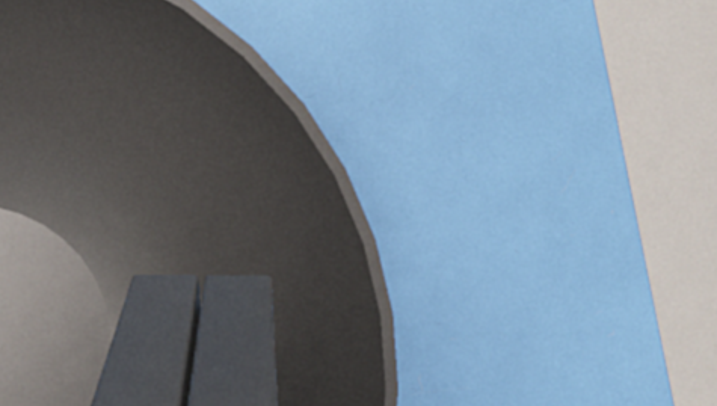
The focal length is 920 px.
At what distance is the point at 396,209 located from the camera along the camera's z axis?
0.29 m

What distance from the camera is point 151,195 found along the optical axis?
248mm

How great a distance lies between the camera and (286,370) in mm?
238

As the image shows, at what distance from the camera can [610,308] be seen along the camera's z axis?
0.31 metres

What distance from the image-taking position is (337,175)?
0.661 feet
